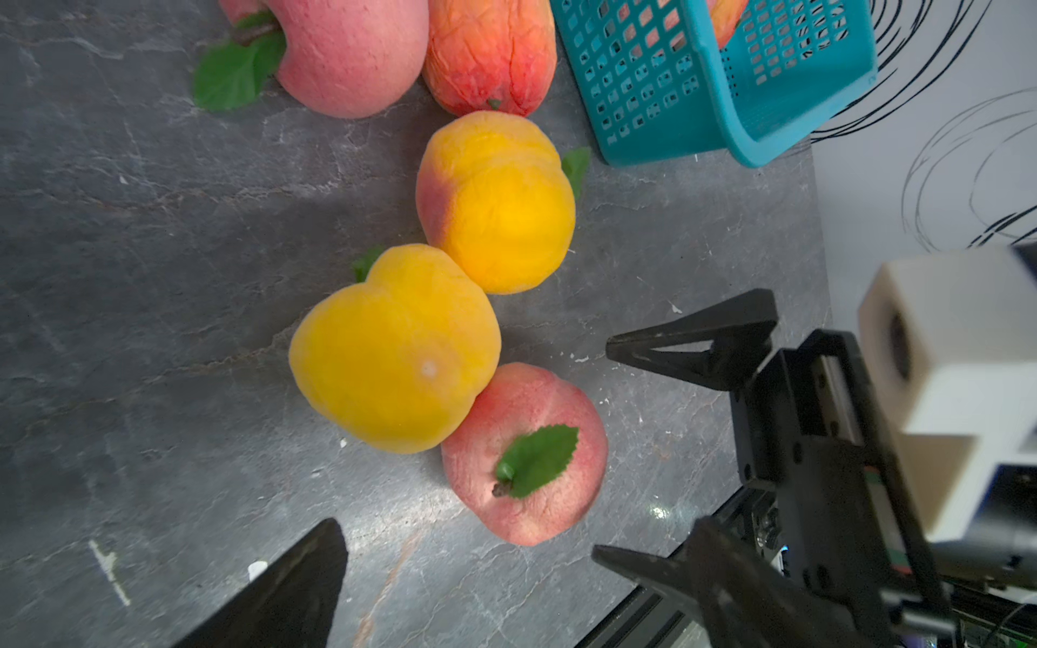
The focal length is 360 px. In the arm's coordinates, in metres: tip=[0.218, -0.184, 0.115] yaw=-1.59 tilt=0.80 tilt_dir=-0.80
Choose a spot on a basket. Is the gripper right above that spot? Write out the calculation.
Basket: at (675, 95)
Where the gripper would land: (390, 447)
Error right in the picture: about 0.133 m
Error up in the picture: about 0.181 m
Picture right, in the arm's axes = (cos(yaw), sin(yaw)) = (cos(-1.59), sin(-1.59)) = (-0.019, -1.000)
Picture up, in the arm's axes = (-sin(yaw), cos(yaw)) = (1.000, -0.019)
Move = error right * picture right + error up * picture up = 0.133 * (-0.019, -1.000) + 0.181 * (1.000, -0.019) = (0.178, -0.136) m
Target = tip + move = (0.218, -0.184) + (0.178, -0.136) = (0.396, -0.320) m
Distance to move = sqrt(0.178^2 + (-0.136)^2) = 0.224 m
Lined up (within 0.02 m)? 0.224 >= 0.02, so no
